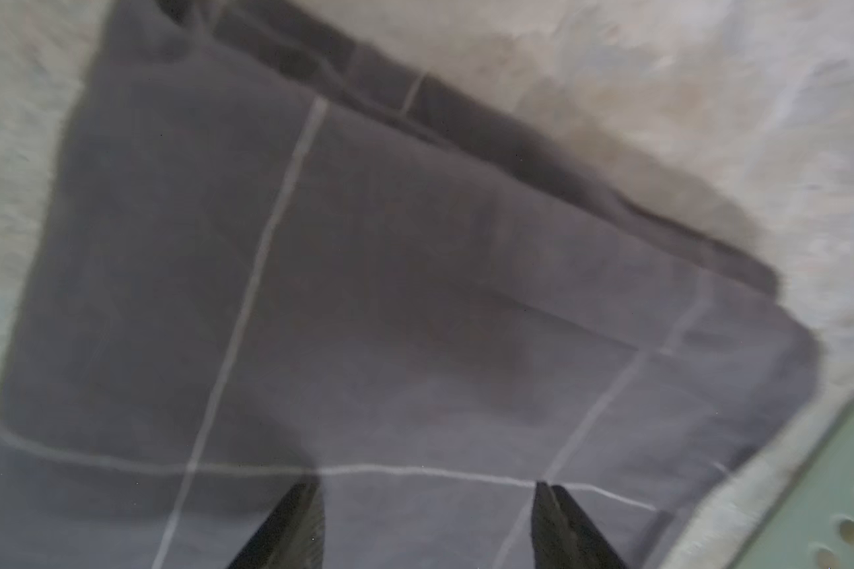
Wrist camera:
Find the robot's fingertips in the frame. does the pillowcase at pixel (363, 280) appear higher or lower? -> higher
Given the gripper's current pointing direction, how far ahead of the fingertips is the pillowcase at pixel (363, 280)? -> 1.7 centimetres
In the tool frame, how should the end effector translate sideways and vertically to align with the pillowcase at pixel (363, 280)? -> left 1.6 centimetres; up 3.8 centimetres
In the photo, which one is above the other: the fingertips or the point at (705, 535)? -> the fingertips
